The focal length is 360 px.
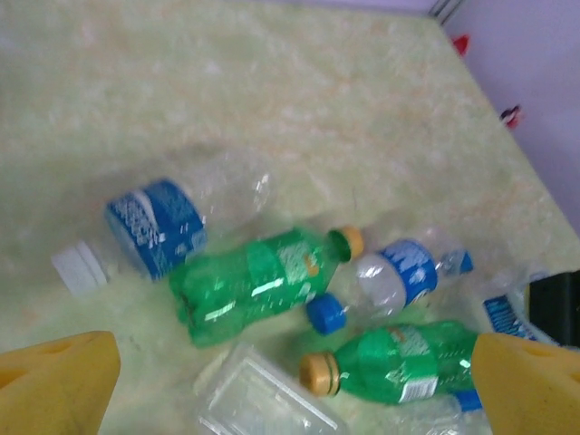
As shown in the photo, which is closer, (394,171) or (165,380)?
(165,380)

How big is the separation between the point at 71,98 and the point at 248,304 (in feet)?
0.79

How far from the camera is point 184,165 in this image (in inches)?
12.77

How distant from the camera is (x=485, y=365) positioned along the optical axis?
90 mm

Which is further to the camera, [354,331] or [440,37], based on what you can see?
[440,37]

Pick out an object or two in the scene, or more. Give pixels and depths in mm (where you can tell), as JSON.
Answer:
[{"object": "white cap", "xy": [81, 268], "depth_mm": 215}, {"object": "small clear bottle", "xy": [399, 275]}, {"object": "green bottle", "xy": [263, 281], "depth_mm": 246}]

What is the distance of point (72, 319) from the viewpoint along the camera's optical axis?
0.24 meters

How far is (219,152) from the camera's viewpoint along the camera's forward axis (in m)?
0.34

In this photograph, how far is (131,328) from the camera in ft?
0.83

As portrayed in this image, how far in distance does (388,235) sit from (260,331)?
0.581 ft

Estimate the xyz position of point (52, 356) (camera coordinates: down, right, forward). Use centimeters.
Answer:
(2.9, -5.0, 7.3)

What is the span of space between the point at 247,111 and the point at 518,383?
0.35 metres

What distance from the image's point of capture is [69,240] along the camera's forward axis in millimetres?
262

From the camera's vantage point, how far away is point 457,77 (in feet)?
1.93

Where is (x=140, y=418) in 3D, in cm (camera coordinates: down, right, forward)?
(13.3, -9.9, 23.3)

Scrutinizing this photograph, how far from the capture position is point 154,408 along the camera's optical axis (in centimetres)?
23.9

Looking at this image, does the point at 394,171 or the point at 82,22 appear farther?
the point at 394,171

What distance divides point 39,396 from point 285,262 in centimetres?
19.4
